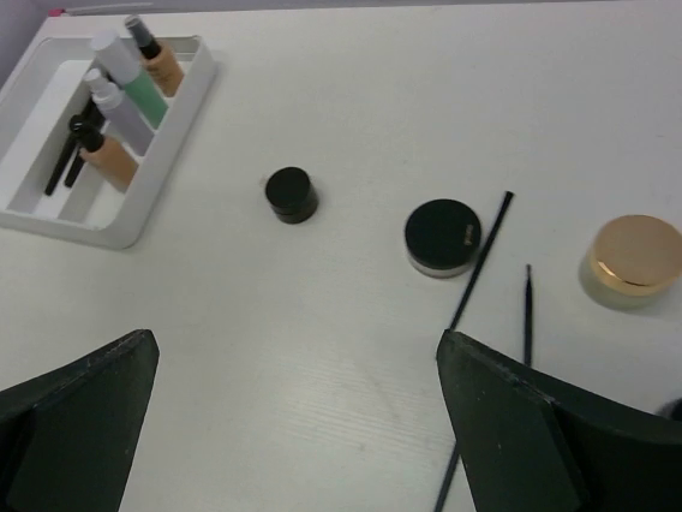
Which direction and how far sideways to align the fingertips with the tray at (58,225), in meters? Left 0.25 m
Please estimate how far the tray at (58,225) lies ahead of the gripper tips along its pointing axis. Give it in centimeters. 28 cm
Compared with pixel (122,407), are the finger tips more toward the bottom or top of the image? Top
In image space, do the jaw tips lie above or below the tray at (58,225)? Below
